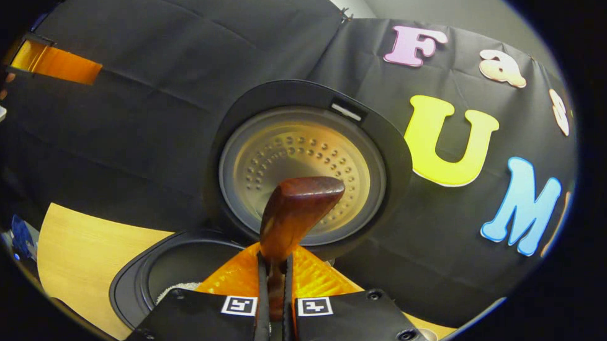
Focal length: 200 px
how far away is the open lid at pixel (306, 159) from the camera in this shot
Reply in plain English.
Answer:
The distance between the lens and the open lid at pixel (306, 159) is 20.2 cm.
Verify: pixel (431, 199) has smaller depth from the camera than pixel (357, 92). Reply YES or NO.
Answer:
YES.
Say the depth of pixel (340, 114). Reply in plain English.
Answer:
Pixel (340, 114) has a depth from the camera of 16.8 cm.
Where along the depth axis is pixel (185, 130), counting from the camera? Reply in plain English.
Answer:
In this image, the depth of pixel (185, 130) is roughly 64.8 cm.
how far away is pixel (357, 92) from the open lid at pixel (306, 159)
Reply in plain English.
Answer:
Measured point to point, the open lid at pixel (306, 159) and pixel (357, 92) are 71.5 cm apart.
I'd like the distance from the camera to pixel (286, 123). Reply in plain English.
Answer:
The range from the camera to pixel (286, 123) is 18.2 cm.
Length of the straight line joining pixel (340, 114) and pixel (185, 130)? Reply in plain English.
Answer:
The distance from pixel (340, 114) to pixel (185, 130) is 68.9 cm.
